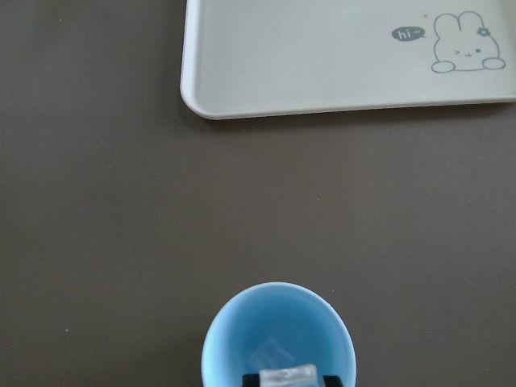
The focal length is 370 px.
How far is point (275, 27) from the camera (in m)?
0.353
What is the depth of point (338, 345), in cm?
20.2
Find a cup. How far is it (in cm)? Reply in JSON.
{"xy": [230, 330], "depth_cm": 21.8}
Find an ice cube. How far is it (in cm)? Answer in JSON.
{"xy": [285, 374], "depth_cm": 16.5}
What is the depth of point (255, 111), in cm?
31.8
